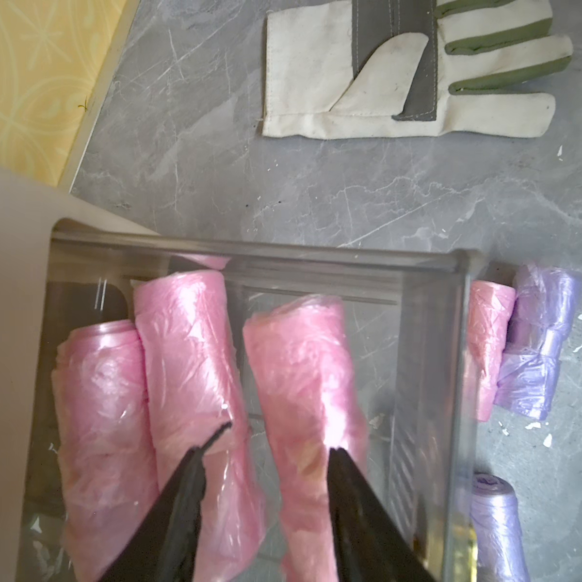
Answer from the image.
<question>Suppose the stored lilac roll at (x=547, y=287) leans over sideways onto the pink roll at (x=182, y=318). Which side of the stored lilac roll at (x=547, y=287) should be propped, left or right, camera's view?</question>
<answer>Left</answer>
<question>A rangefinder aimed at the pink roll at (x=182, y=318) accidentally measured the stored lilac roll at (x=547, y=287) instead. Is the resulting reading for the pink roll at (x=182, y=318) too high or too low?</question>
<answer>Too high</answer>
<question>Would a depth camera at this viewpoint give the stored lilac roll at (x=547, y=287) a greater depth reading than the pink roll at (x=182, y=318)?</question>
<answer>Yes</answer>
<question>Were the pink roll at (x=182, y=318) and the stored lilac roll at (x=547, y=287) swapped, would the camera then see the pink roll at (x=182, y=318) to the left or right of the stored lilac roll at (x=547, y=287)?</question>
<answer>Right</answer>
